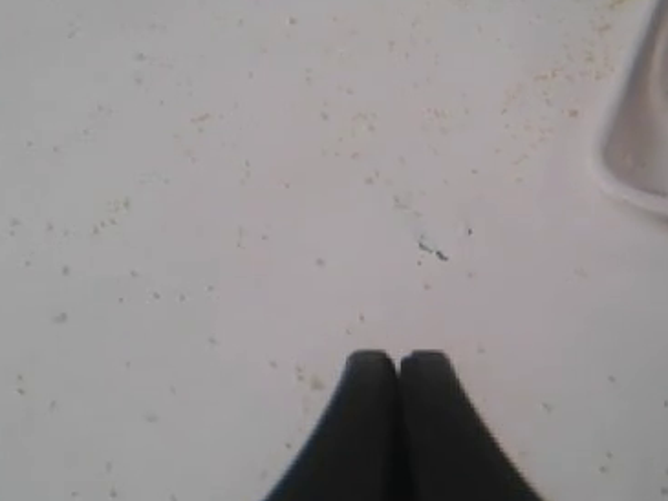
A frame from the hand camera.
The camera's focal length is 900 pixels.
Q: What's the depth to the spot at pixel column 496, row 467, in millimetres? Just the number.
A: 88
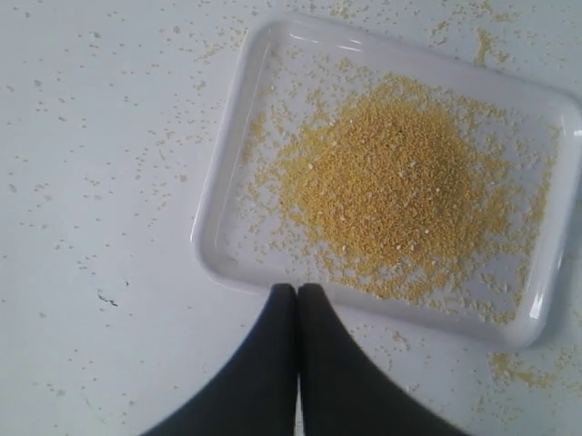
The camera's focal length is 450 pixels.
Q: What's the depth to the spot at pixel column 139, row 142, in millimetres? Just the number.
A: 308
